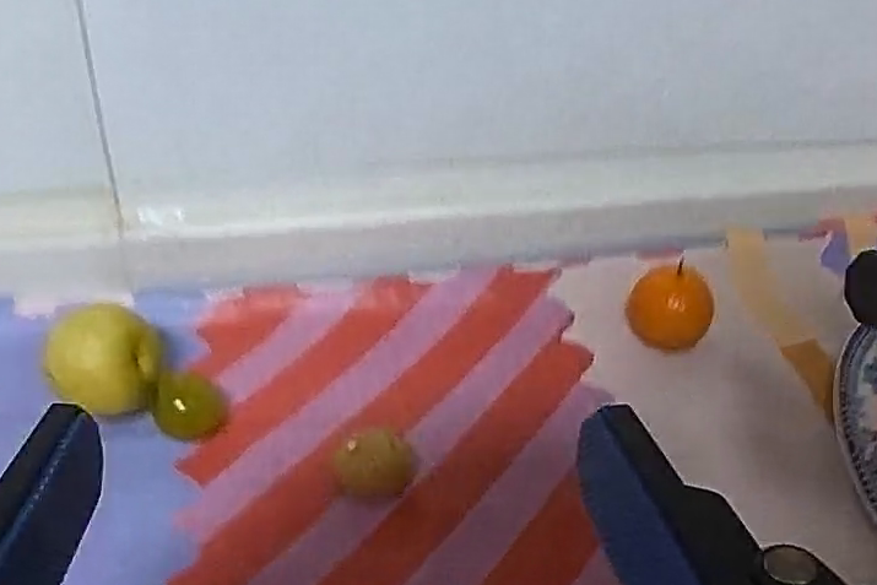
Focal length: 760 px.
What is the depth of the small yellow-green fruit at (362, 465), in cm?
27.7
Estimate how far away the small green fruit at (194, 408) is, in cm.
30.6
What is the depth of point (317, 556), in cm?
24.7
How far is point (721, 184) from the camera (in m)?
0.359
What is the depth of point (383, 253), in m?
0.358
